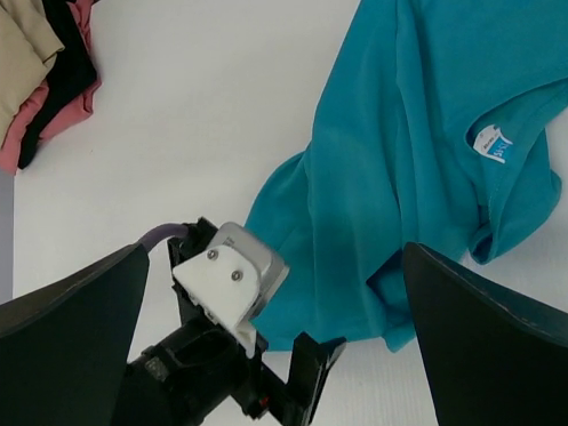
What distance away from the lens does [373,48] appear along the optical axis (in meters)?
0.427

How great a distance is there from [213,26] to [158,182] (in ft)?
0.731

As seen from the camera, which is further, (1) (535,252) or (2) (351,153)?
(2) (351,153)

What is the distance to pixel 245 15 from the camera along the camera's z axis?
1.810 ft

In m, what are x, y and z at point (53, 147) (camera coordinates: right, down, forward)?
(-0.410, -0.116, 0.779)

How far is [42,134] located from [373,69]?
60.3 cm

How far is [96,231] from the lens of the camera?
2.271 ft

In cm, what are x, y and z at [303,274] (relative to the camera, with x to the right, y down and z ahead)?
(2.0, 6.4, 46.9)

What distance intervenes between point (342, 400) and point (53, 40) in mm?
638

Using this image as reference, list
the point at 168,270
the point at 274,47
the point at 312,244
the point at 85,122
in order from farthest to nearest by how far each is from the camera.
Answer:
the point at 85,122 → the point at 168,270 → the point at 274,47 → the point at 312,244

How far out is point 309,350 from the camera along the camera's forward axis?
266 mm

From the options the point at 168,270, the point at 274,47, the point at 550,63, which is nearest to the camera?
the point at 550,63

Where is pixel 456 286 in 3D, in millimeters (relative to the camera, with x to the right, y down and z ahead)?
(41, 17, 108)

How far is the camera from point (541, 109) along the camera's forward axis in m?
0.349

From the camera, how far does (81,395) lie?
10.3 cm

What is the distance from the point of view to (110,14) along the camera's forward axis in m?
0.708

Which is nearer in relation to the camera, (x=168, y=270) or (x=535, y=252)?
(x=535, y=252)

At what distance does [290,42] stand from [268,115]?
0.289ft

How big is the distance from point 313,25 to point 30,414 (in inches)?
19.31

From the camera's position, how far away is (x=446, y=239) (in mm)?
373

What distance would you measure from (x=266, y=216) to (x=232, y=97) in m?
0.167

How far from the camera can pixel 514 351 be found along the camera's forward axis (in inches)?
3.21

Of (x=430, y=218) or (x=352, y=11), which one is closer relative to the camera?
(x=430, y=218)
